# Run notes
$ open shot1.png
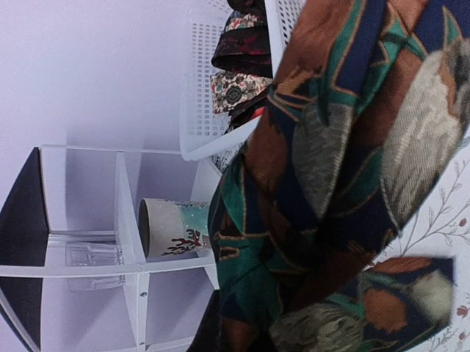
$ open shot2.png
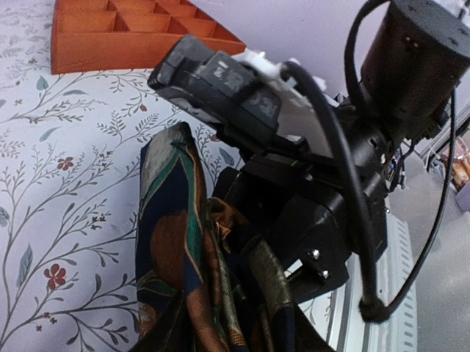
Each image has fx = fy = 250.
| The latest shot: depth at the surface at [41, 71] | 213 millimeters |
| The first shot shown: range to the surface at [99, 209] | 558 millimeters |
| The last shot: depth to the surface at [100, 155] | 183 millimeters |
